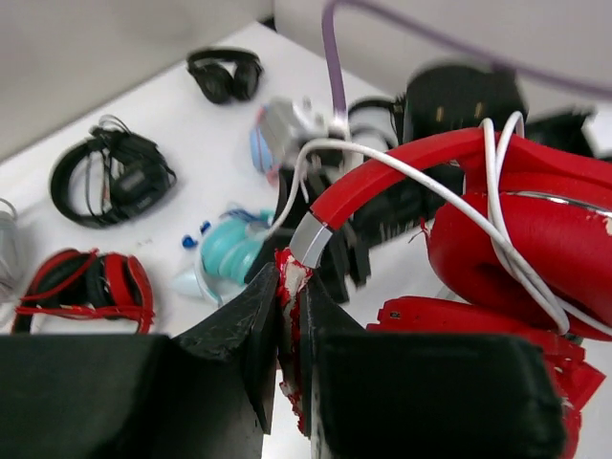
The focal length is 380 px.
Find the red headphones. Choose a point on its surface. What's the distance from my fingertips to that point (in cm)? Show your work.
Where the fingertips would meet: pixel (290, 274), depth ≈ 14.9 cm
Red headphones: pixel (73, 279), depth ≈ 45.7 cm
Ahead = object depth - fingertip depth = 45.7 - 14.9 = 30.8 cm
Right of the fingertips ≈ -28.0 cm
Down from the fingertips ≈ 4.1 cm
Total distance = sqrt(ahead^2 + right^2 + down^2) = sqrt(30.8^2 + (-28.0)^2 + 4.1^2) = 41.8 cm
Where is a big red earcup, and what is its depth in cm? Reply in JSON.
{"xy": [564, 239], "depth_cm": 11.4}
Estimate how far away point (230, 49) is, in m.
0.791
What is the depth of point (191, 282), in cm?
48.7
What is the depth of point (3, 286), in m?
0.478
